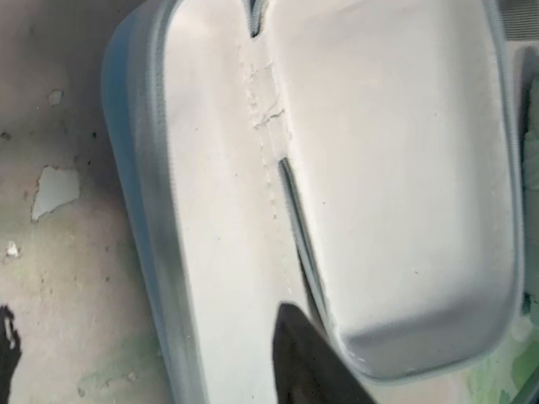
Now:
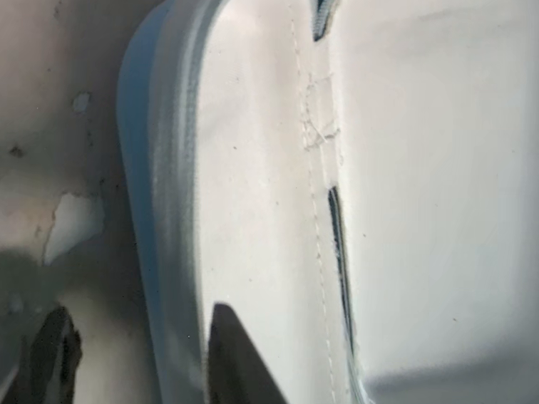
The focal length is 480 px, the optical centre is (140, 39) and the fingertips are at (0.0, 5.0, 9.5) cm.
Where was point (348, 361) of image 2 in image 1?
[313, 309]
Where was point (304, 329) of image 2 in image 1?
[268, 282]
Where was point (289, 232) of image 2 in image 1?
[248, 198]
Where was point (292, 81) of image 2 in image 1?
[237, 72]
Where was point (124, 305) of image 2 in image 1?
[101, 254]
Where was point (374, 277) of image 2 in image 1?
[335, 238]
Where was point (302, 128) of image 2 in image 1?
[250, 110]
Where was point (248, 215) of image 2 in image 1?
[213, 185]
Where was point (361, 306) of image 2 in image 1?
[326, 263]
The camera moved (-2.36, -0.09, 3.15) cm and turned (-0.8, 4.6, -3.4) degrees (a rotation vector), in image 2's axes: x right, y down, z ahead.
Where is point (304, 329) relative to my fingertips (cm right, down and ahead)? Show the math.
Match in image 1: (268, 282)
Lens distortion: small
With the camera's turn undone = (268, 282) rotated by (0.8, -4.6, 3.4) degrees = (213, 276)
Parallax in x = 213 - 304 = -91 px
Pixels from centre = 213 - 140 = 73 px
Depth = (focal length × move right - pixels from centre × move ahead) / parallax = (480 × (-2.36) - 73 × 3.15) / (-91) = (-1132.8 - 229.95) / (-91) = -1362.75 / (-91) = 15.0 cm
Right of the camera ≈ 5.1 cm
Down from the camera ≈ 8.5 cm
From the fingertips = (right, down, depth) - fingertips = (5.1, 8.5, 15.0) - (0.0, 5.0, 9.5) = (5.1, 3.5, 5.5) cm
If I closed now, would that point be between the fingertips? no
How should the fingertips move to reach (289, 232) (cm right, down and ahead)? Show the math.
Match in image 1: (248, 198)
Lens distortion: small
With the camera's turn undone = (248, 198) rotated by (0.8, -4.6, 3.4) degrees = (199, 193)
Parallax in x = 199 - 289 = -90 px
Pixels from centre = 199 - 140 = 59 px
Depth = (focal length × move right - pixels from centre × move ahead) / parallax = (480 × (-2.36) - 59 × 3.15) / (-90) = (-1132.8 - 185.85) / (-90) = -1318.65 / (-90) = 14.7 cm
Right of the camera ≈ 4.6 cm
Down from the camera ≈ 5.5 cm
From the fingertips = (right, down, depth) - fingertips = (4.6, 5.5, 14.7) - (0.0, 5.0, 9.5) = (4.6, 0.5, 5.2) cm
If I closed now, would that point be between the fingertips? no
